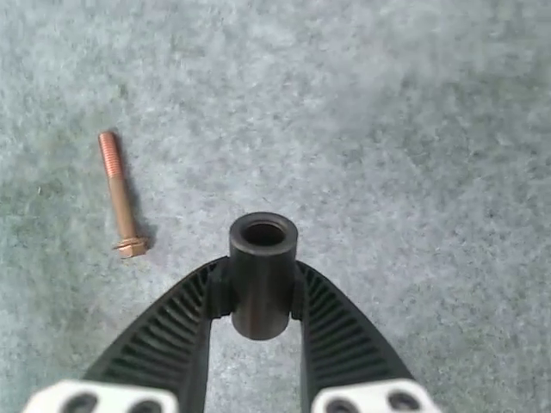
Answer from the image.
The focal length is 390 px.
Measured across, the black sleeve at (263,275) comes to 2 centimetres.
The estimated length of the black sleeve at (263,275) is 4 centimetres.
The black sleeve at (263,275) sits 11 centimetres from the camera.
